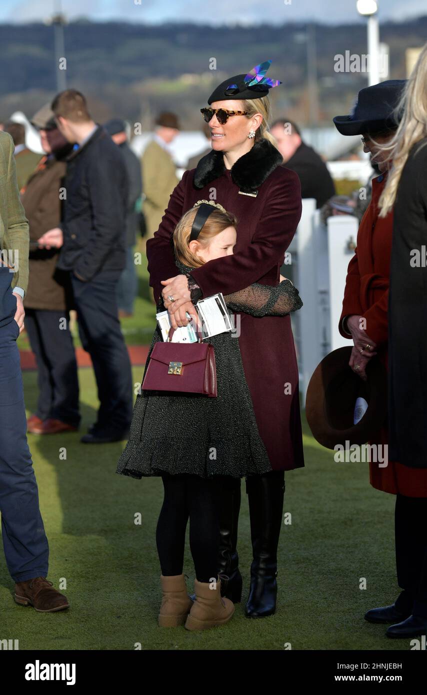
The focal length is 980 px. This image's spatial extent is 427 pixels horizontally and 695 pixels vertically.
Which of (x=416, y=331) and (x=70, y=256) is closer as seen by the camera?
(x=416, y=331)

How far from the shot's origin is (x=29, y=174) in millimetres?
9477

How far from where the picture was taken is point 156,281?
12.0 ft

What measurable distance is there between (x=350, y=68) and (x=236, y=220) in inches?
117

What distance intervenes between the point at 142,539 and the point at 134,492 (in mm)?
868

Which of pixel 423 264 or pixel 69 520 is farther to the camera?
pixel 69 520

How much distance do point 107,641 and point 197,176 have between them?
5.72 ft

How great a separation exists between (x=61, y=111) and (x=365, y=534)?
367 cm

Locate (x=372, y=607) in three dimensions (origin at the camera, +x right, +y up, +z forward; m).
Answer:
(0.61, -1.00, 3.74)

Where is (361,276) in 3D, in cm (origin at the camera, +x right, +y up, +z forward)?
(55, 26, 362)

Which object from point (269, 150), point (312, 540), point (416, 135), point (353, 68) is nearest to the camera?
point (416, 135)

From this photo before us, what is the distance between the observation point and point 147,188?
13836mm

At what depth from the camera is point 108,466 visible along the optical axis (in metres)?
6.14

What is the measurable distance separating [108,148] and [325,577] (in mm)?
3638

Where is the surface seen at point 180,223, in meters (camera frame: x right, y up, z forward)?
(-0.12, 0.45, 3.50)

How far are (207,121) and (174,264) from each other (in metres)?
0.56

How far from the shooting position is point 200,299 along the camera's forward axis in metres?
3.46

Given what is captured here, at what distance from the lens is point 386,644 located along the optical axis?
3.35 m

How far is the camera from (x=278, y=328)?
3662 millimetres

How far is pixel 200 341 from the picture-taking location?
346 centimetres

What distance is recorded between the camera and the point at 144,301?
47.9 feet

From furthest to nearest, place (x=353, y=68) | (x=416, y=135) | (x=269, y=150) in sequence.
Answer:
(x=353, y=68) > (x=269, y=150) > (x=416, y=135)

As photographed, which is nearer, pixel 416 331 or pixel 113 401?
pixel 416 331
